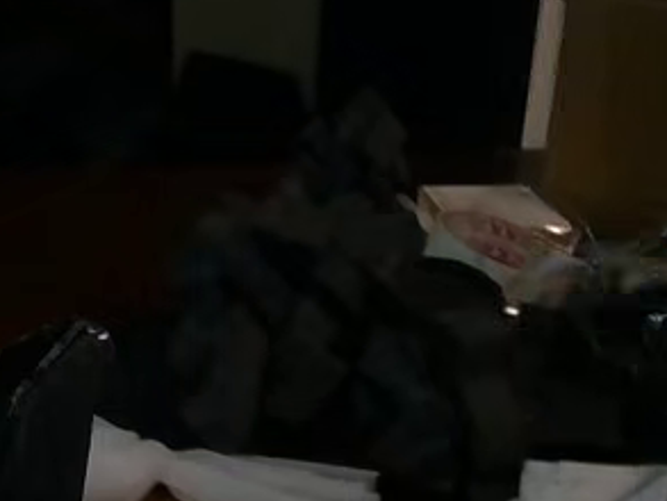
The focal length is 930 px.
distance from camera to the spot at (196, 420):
34 centimeters.
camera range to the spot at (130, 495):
31 centimeters.
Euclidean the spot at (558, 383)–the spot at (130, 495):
16 centimeters.
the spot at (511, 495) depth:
30 centimeters.
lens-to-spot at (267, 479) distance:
32 centimeters.
